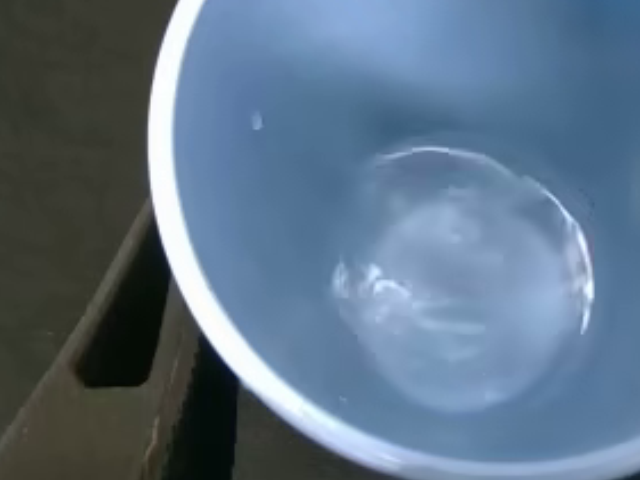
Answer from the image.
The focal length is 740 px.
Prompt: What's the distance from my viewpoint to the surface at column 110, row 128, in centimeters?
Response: It's roughly 20.6 cm from the lens.

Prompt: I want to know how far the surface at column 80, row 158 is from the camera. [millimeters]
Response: Roughly 206 mm from the viewpoint.

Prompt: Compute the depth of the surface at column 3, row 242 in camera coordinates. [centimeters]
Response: I'd say 20.5 cm.

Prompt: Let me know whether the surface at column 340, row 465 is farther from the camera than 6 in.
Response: Yes.

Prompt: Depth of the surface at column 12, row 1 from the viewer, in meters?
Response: 0.215 m, roughly.

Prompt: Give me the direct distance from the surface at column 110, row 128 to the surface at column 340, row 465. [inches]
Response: Estimated: 4.3 in.

